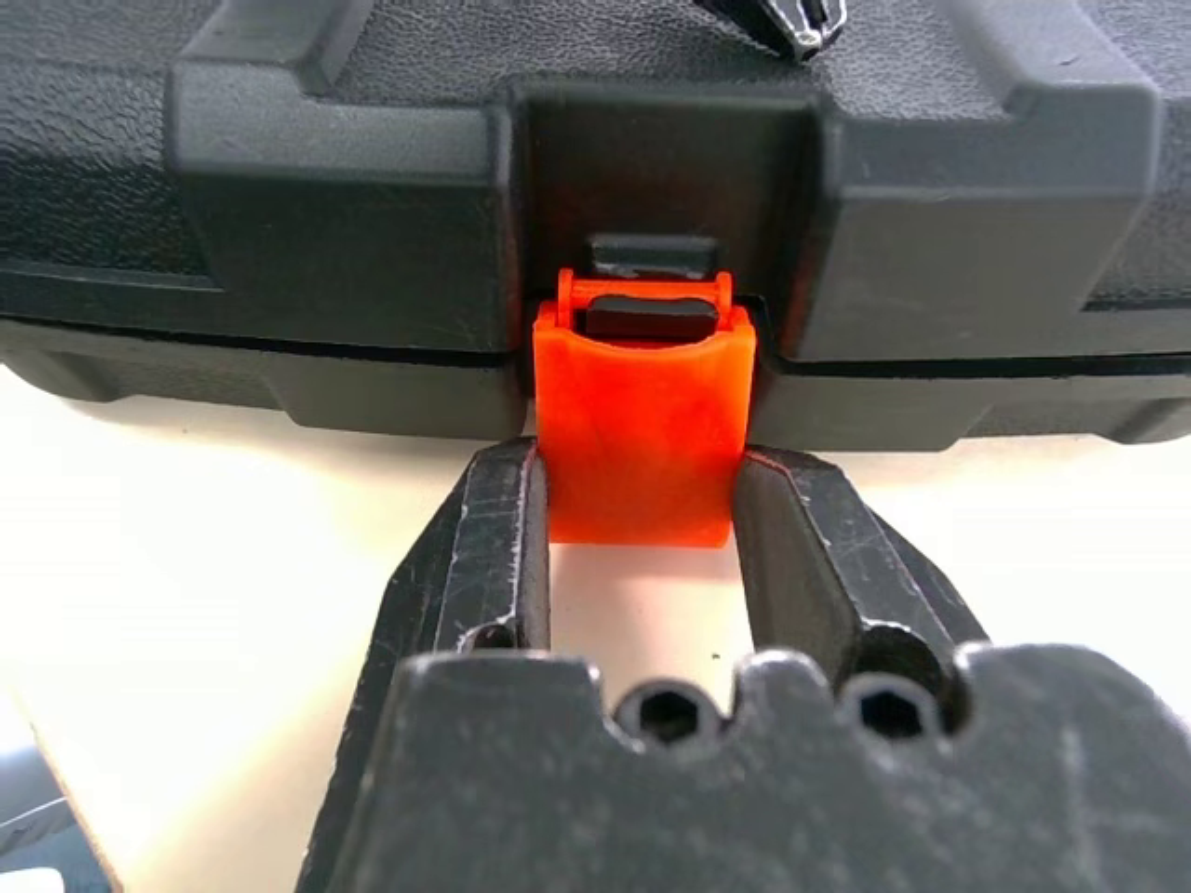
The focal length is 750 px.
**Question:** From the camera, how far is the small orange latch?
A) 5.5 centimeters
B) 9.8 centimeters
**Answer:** B

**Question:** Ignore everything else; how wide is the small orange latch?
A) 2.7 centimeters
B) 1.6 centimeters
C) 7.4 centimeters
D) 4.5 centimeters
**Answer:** A

